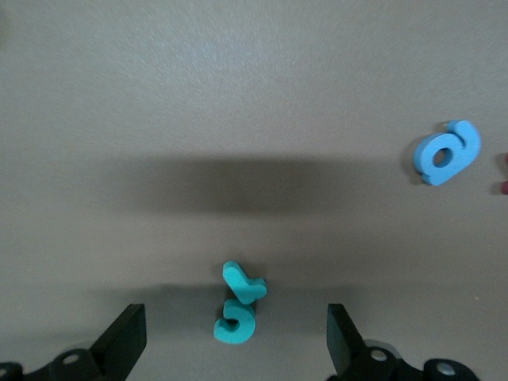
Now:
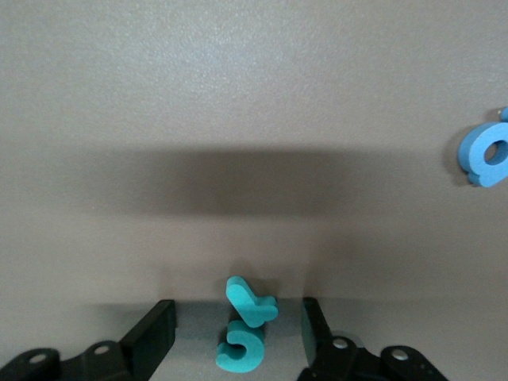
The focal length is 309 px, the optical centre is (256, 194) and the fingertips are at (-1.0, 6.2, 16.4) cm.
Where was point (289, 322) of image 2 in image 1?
[276, 299]
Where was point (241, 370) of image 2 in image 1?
[235, 341]
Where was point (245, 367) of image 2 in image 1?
[239, 338]
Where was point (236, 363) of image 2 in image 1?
[231, 335]
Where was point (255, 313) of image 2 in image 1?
[247, 292]
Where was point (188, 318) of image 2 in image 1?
[189, 298]
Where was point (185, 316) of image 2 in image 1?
[186, 296]
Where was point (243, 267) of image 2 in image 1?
[236, 253]
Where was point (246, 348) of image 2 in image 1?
[239, 321]
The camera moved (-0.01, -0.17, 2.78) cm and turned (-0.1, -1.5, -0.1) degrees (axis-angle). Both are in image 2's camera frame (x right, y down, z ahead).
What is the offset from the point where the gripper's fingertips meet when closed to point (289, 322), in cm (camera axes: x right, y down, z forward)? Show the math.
In image 1: (276, 299)
Lens distortion: small
Corrected for the turn = (276, 299) rotated by (0.1, 1.5, 0.1) degrees = (284, 299)
Parallax in y = 299 - 322 = -23 px
Pixels from centre = 299 - 194 = 105 px
Depth = (focal length * move down - pixels from centre * move ahead) / parallax = (309 * (-0.17) - 105 * 2.78) / (-23) = (-52.53 - 291.9) / (-23) = -344.43 / (-23) = 15.0 cm
Right of the camera = (x - centre x) * depth / focal length = (289 - 256) * 15.0 / 309 = 1.6 cm
Down from the camera = (y - centre y) * depth / focal length = (322 - 194) * 15.0 / 309 = 6.2 cm
From the fingertips = (right, down, depth) - fingertips = (1.6, 6.2, 15.0) - (-1.0, 6.2, 16.4) = (2.6, 0.0, -1.4) cm
Would the fingertips close on that exact spot? maybe
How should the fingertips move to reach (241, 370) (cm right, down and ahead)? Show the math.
In image 1: (235, 341)
Lens distortion: small
Corrected for the turn = (235, 341) rotated by (0.1, 1.5, 0.1) degrees = (243, 340)
Parallax in y = 340 - 370 = -30 px
Pixels from centre = 340 - 194 = 146 px
Depth = (focal length * move down - pixels from centre * move ahead) / parallax = (309 * (-0.17) - 146 * 2.78) / (-30) = (-52.53 - 405.88) / (-30) = -458.41 / (-30) = 15.3 cm
Right of the camera = (x - centre x) * depth / focal length = (241 - 256) * 15.3 / 309 = -0.7 cm
Down from the camera = (y - centre y) * depth / focal length = (370 - 194) * 15.3 / 309 = 8.7 cm
From the fingertips = (right, down, depth) - fingertips = (-0.7, 8.7, 15.3) - (-1.0, 6.2, 16.4) = (0.3, 2.5, -1.1) cm
Would the fingertips close on that exact spot? no
